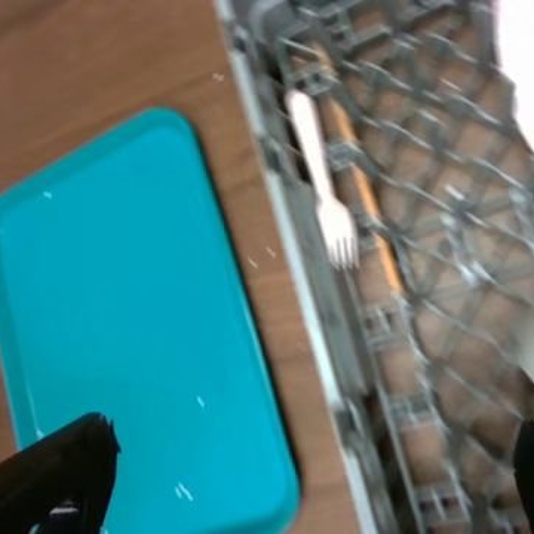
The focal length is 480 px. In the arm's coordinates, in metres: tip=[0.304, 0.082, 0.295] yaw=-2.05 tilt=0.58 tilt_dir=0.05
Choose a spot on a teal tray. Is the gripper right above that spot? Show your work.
Teal tray: pixel (122, 321)
Spot straight below the gripper: (436, 333)
Gap right in the picture ≈ -0.308 m
Gap up in the picture ≈ 0.002 m
Picture right, in the arm's axes = (cos(yaw), sin(yaw)) = (cos(-2.05), sin(-2.05)) = (-0.461, -0.887)
Picture up, in the arm's axes = (-sin(yaw), cos(yaw)) = (0.887, -0.461)
Move = gap right * picture right + gap up * picture up = -0.308 * (-0.461, -0.887) + 0.002 * (0.887, -0.461) = (0.144, 0.272) m
Target = tip + move = (0.304, 0.082) + (0.144, 0.272) = (0.448, 0.354) m
Length of the move = sqrt(0.144^2 + 0.272^2) = 0.308 m
Lined up (within 0.02 m)? 0.308 >= 0.02, so no
